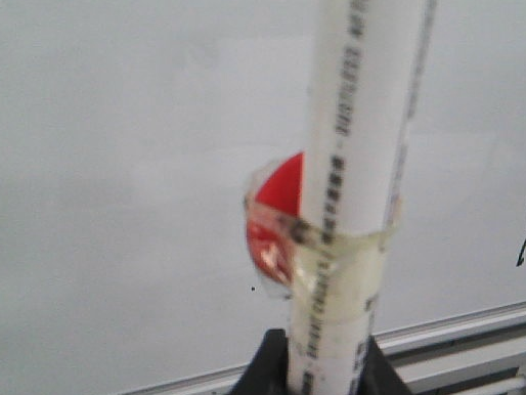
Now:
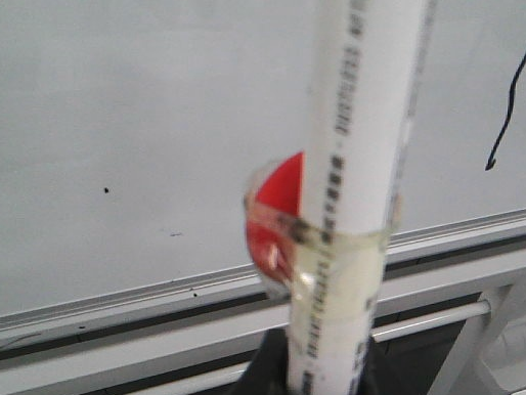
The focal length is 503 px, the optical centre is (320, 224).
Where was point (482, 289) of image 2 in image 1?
[519, 364]
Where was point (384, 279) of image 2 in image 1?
[433, 357]
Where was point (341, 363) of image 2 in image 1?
moved
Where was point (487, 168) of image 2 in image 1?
[518, 264]
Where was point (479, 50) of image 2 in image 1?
[506, 181]
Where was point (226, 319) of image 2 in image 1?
hidden
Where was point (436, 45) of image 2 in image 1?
[475, 179]
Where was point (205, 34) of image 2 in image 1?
hidden
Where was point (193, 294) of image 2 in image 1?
hidden
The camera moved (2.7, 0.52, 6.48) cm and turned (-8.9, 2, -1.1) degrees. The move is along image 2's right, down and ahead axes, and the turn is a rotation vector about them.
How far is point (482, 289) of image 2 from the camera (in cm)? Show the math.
In image 1: (519, 364)
Lens distortion: small
Corrected for the turn = (519, 364) rotated by (8.9, -2, 1.1) degrees = (491, 285)
Parallax in x = 491 - 482 = 9 px, too small to triangulate
Depth by eye ≈ 32.8 cm
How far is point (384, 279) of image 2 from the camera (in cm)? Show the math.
In image 1: (433, 357)
Lens distortion: small
Corrected for the turn = (433, 357) rotated by (8.9, -2, 1.1) degrees = (410, 277)
Parallax in x = 410 - 384 = 26 px
Pixels from centre = 410 - 320 = 90 px
Depth = (focal length × move right - pixels from centre × move ahead) / parallax = (503 × 2.7 - 90 × 6.48) / 26 = (1358.1 - 583.2) / 26 = 774.9 / 26 = 29.8 cm
